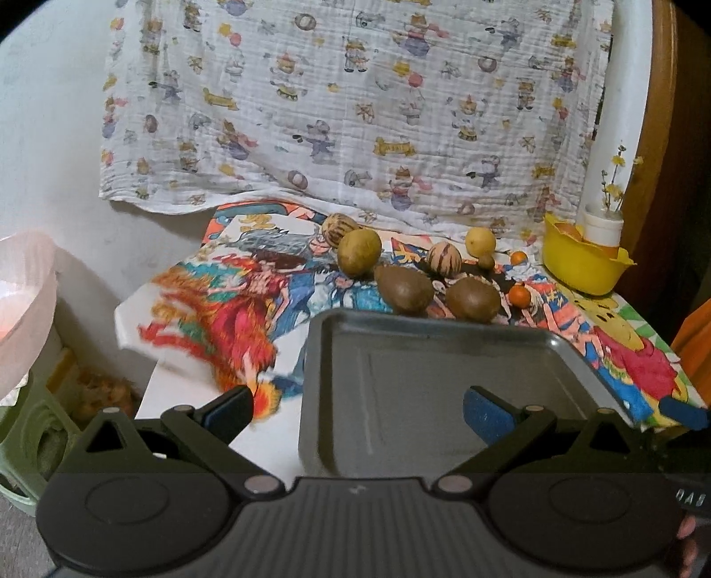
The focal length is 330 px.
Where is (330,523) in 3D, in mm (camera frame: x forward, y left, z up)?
(48, 5, -37)

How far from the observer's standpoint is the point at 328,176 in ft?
1.753

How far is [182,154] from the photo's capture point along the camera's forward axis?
479 mm

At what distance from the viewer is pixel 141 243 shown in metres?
0.592

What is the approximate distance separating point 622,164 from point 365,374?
68.0cm

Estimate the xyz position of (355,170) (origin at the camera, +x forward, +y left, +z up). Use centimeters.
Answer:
(52.8, 0.5, 23.4)

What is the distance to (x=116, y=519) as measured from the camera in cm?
3.8

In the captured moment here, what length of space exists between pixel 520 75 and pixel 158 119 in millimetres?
660

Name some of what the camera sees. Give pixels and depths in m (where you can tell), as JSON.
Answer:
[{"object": "yellow bowl", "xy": [581, 262], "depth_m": 0.486}, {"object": "greenish fruit", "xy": [358, 251], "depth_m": 0.393}, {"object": "yellow lemon", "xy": [480, 240], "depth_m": 0.544}, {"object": "empty metal tray", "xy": [421, 377], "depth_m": 0.280}, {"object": "printed cloth", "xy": [356, 110], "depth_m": 0.471}, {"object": "pink basin", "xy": [22, 303]}]

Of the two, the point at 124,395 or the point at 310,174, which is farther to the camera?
the point at 124,395

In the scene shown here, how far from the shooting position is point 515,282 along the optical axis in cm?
49.9

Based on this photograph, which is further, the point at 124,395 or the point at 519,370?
the point at 124,395

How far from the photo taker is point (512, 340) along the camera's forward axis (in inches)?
13.76

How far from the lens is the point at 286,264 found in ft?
1.308

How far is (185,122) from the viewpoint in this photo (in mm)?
458

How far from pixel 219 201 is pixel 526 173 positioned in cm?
57.7

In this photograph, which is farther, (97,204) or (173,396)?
(97,204)

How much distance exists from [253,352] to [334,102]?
42.5 centimetres
